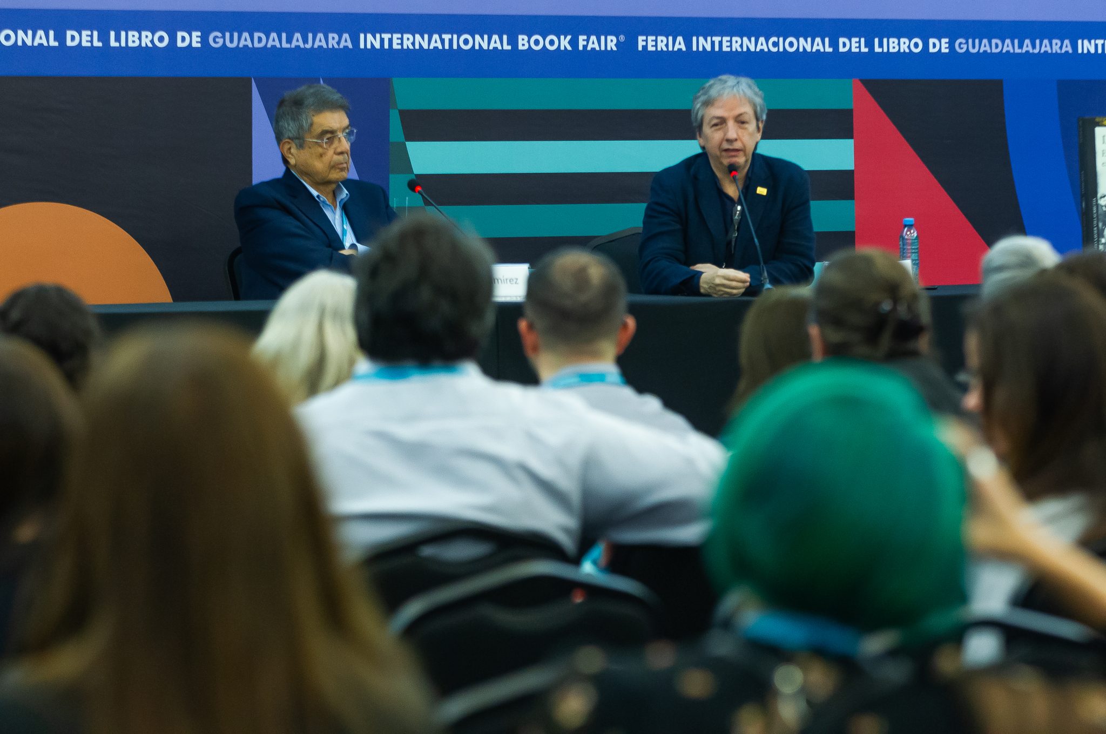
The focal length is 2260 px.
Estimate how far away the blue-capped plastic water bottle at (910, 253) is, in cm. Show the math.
Opposite edges: (913, 217), (913, 276)
Real size ≈ 27.6 cm
Apparent size = 276 - 217 = 59 px
Distance = focal length · real size / apparent size = 2260 · 27.6 / 59 = 1057.2 cm
